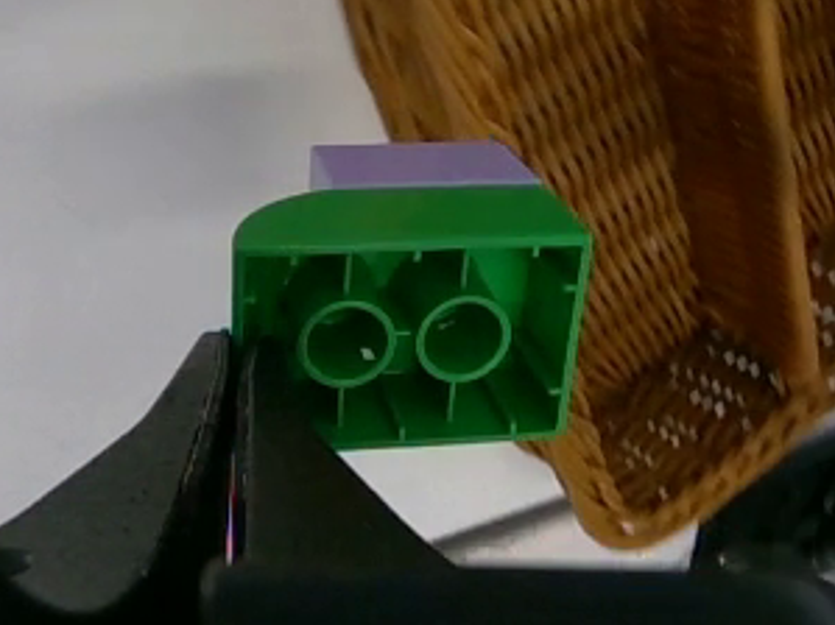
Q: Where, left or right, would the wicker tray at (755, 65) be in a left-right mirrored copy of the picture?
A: left
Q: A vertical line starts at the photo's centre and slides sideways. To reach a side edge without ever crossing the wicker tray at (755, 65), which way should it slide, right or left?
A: left
